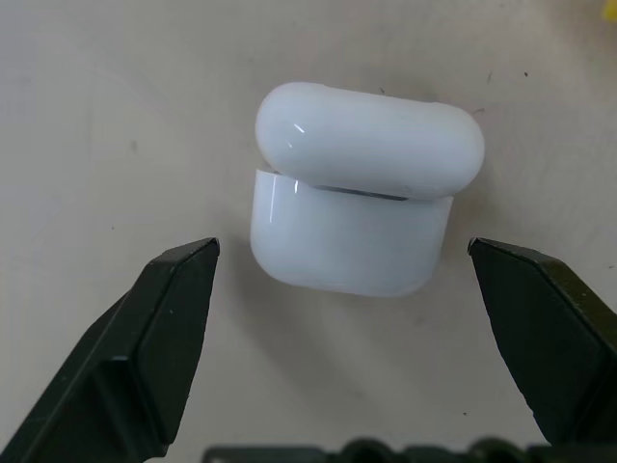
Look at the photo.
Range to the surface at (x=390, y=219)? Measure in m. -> ~0.089 meters
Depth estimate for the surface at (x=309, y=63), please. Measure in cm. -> ~10.0 centimeters
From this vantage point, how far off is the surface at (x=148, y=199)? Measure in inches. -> ~4.3 inches
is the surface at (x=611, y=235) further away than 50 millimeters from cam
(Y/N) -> Y
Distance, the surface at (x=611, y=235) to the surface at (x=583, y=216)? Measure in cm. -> ~1.1 centimeters
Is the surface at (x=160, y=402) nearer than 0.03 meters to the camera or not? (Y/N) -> N
